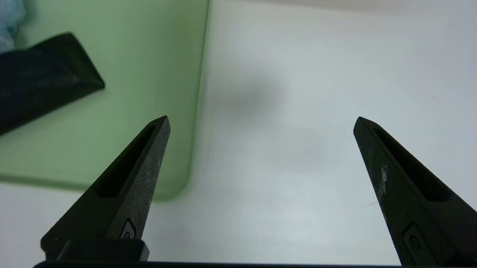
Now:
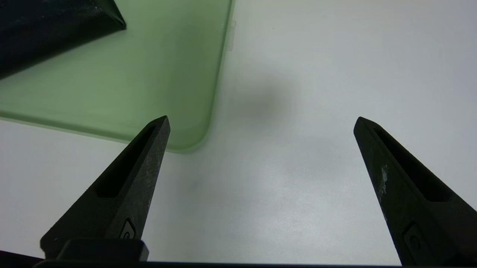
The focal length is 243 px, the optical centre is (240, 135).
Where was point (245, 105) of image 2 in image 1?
[223, 152]
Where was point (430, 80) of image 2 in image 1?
[392, 115]
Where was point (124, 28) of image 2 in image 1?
[103, 87]
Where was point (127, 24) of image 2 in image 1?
[105, 84]
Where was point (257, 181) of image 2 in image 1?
[240, 221]
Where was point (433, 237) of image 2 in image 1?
on the gripper
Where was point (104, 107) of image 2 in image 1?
[90, 163]
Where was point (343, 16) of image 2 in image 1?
[308, 61]
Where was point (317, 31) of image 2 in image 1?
[285, 77]
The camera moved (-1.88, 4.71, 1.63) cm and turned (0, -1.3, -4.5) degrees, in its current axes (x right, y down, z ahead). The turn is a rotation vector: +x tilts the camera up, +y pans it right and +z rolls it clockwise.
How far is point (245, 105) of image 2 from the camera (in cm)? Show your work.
Same point in image 1: (223, 152)
Lens distortion: small
With the camera's turn undone = (223, 152) rotated by (0, 1.3, 4.5) degrees = (227, 151)
Shift in y = 151 - 105 = 46 px
Pixels from centre = 151 - 135 = 16 px
Depth = (focal length * move down - pixels from centre * move ahead) / shift = (243 * 4.71 - 16 * 1.63) / 46 = (1144.53 - 26.08) / 46 = 1118.45 / 46 = 24.3 cm
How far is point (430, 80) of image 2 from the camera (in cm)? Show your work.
Same point in image 1: (392, 115)
Lens distortion: small
With the camera's turn undone = (392, 115) rotated by (0, 1.3, 4.5) degrees = (401, 127)
Shift in y = 127 - 80 = 47 px
Pixels from centre = 127 - 135 = -8 px
Depth = (focal length * move down - pixels from centre * move ahead) / shift = (243 * 4.71 - (-8) * 1.63) / 47 = (1144.53 - (-13.04)) / 47 = 1157.57 / 47 = 24.6 cm
